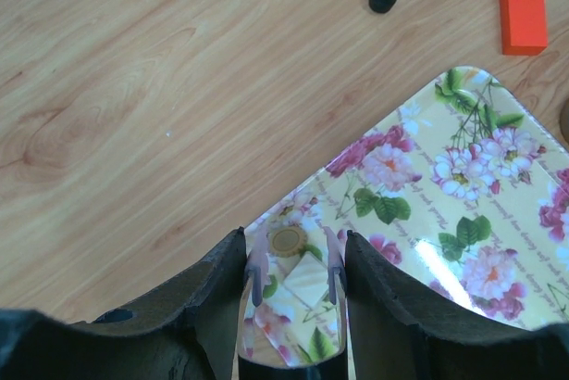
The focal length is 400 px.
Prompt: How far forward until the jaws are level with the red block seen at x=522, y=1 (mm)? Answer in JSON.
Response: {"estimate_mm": 191}

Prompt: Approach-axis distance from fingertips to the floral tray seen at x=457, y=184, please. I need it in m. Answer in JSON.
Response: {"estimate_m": 0.086}

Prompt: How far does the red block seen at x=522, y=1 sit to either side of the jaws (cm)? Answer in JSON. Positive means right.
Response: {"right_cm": 15.2}

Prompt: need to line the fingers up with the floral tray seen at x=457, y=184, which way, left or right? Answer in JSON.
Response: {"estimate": "right"}

